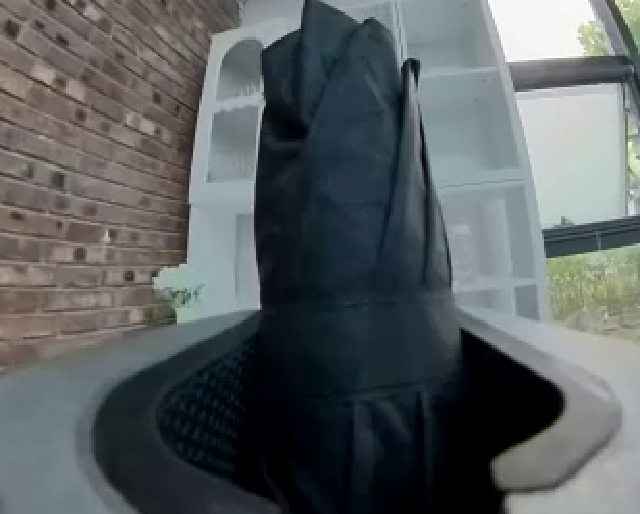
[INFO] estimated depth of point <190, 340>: 0.098 m.
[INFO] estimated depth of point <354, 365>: 0.089 m.
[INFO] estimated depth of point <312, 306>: 0.092 m.
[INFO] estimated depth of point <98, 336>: 0.804 m.
